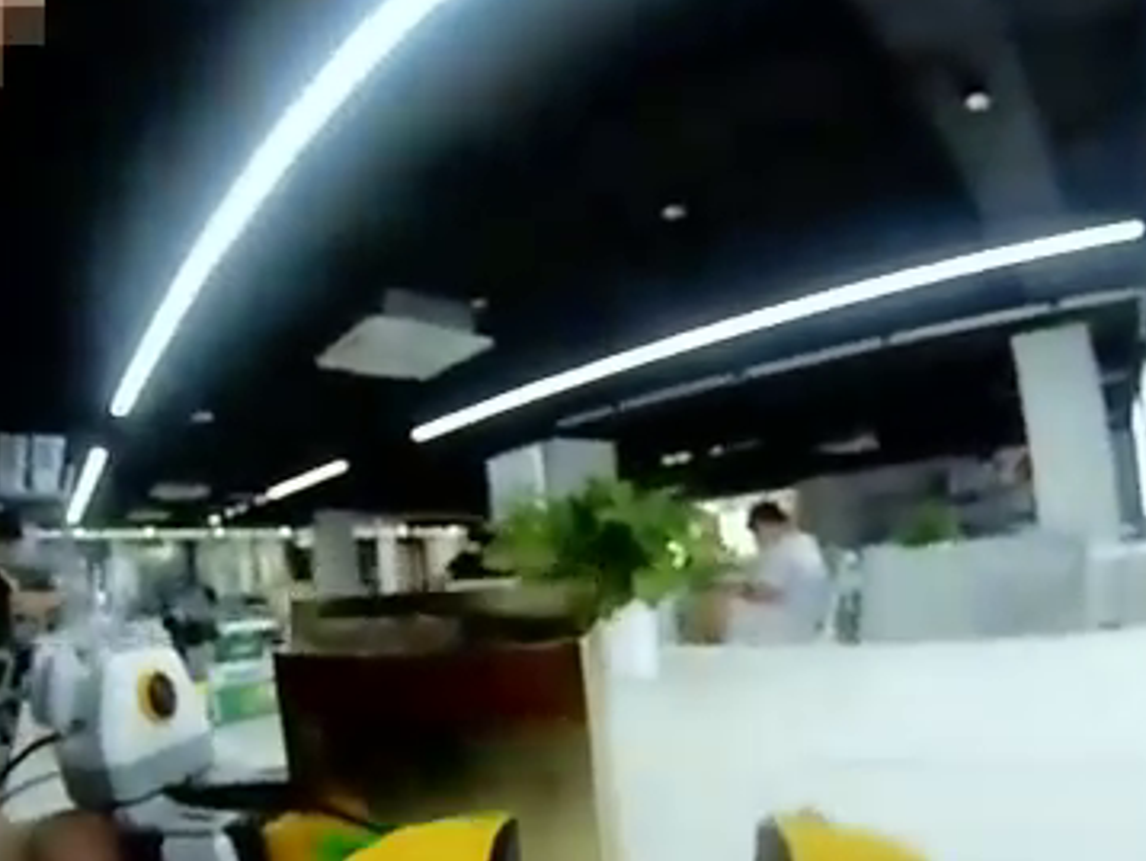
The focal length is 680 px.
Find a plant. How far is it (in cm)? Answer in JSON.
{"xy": [619, 539], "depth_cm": 99.0}
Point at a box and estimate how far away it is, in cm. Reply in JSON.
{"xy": [433, 705], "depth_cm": 22.5}
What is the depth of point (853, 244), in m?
3.775
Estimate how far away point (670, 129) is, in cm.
276.3
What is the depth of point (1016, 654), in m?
0.852
